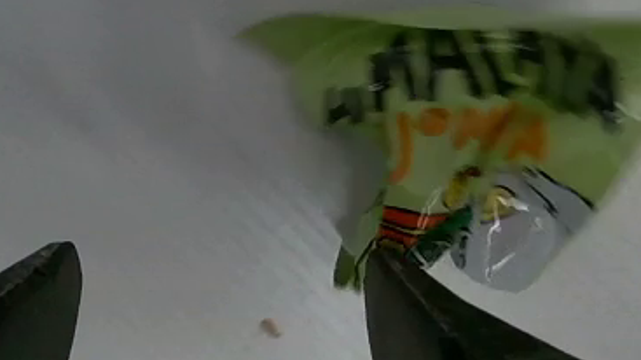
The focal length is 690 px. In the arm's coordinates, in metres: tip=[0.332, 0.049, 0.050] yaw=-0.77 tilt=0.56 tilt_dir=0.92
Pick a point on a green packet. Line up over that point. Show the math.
Green packet: at (484, 135)
Where the gripper would land: (234, 203)
Gap right in the picture ≈ 0.055 m
Gap up in the picture ≈ 0.028 m
Picture right, in the arm's axes = (cos(yaw), sin(yaw)) = (cos(-0.77), sin(-0.77)) = (0.718, -0.696)
Picture up, in the arm's axes = (-sin(yaw), cos(yaw)) = (0.696, 0.718)
Move = gap right × picture right + gap up × picture up = 0.055 × (0.718, -0.696) + 0.028 × (0.696, 0.718) = (0.059, -0.018) m
Goal = tip + move = (0.332, 0.049) + (0.059, -0.018) = (0.391, 0.031) m
Distance to move = √(0.059² + (-0.018)²) = 0.062 m
Lined up already (within 0.02 m)? 0.062 ≥ 0.02, so no
